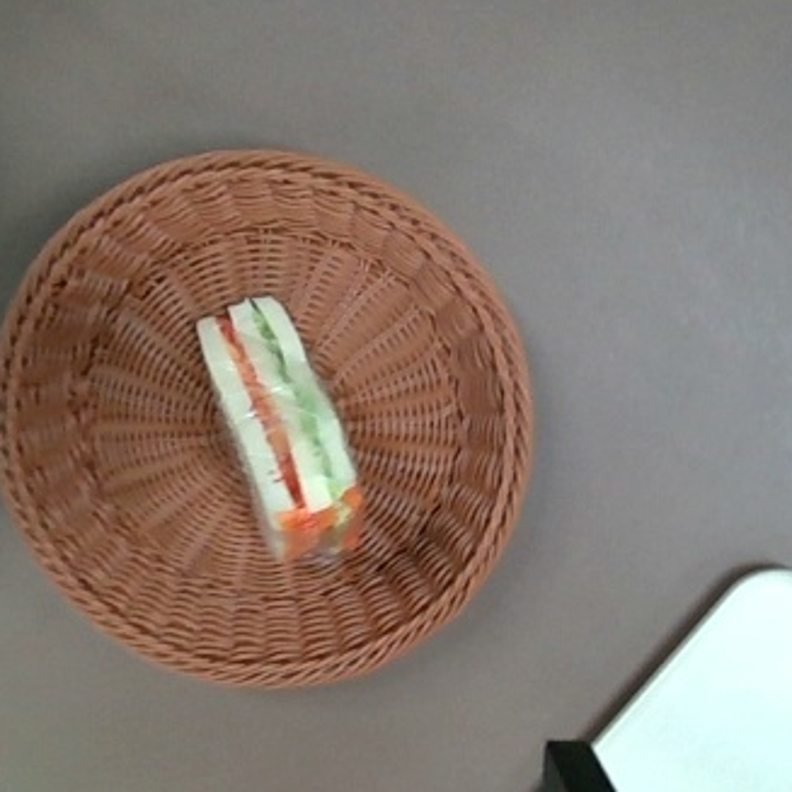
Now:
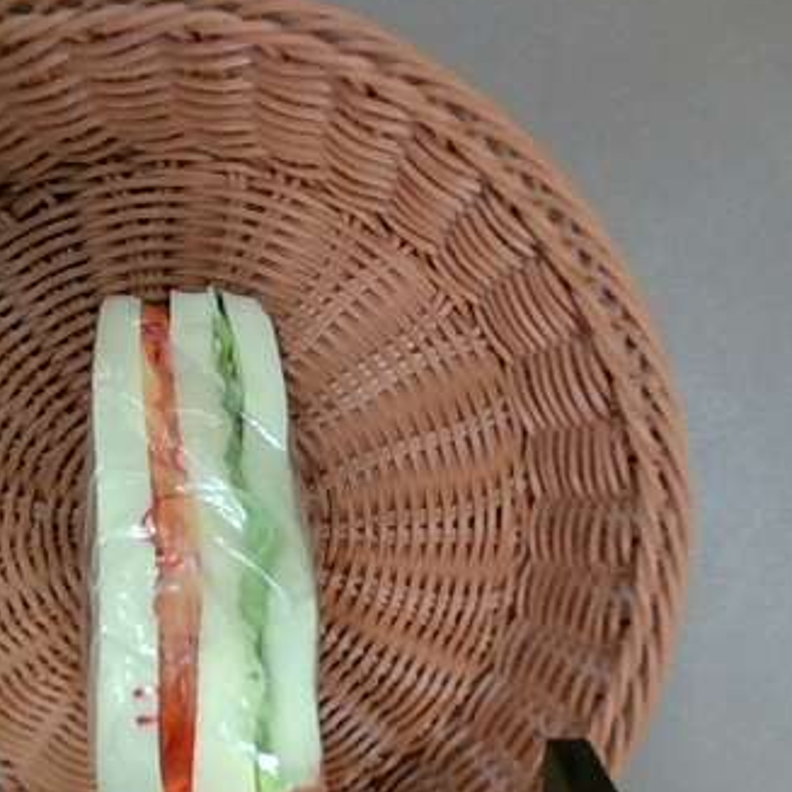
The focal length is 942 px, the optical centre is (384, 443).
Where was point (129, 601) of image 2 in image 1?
[256, 442]
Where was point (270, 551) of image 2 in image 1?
[311, 404]
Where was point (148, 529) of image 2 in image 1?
[254, 412]
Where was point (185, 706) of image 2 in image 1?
[292, 471]
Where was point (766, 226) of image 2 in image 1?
[521, 163]
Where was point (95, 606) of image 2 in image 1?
[242, 452]
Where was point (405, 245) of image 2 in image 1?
[336, 242]
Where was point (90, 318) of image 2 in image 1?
[193, 335]
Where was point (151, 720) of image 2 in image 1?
[280, 480]
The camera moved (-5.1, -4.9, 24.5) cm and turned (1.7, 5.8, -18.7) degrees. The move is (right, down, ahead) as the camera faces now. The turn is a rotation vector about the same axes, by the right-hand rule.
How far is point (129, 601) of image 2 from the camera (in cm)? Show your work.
In image 1: (256, 442)
Lens distortion: small
Without the rotation = (256, 442) rotated by (-1.7, -5.8, 18.7) degrees = (162, 412)
Disparity in y = 412 − 601 = -189 px
Pixels from centre = 412 − 443 = -31 px
Depth = (focal length × move down − pixels from centre × move ahead) ÷ disparity = (942 × (-4.9) − (-31) × 24.5) ÷ (-189) = (-4615.8 − (-759.5)) ÷ (-189) = -3856.3 ÷ (-189) = 20.4 cm
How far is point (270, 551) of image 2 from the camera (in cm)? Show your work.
In image 1: (311, 404)
Lens distortion: small
Without the rotation = (311, 404) rotated by (-1.7, -5.8, 18.7) degrees = (228, 394)
Disparity in y = 394 − 551 = -157 px
Pixels from centre = 394 − 443 = -49 px
Depth = (focal length × move down − pixels from centre × move ahead) ÷ disparity = (942 × (-4.9) − (-49) × 24.5) ÷ (-157) = (-4615.8 − (-1200.5)) ÷ (-157) = -3415.3 ÷ (-157) = 21.8 cm
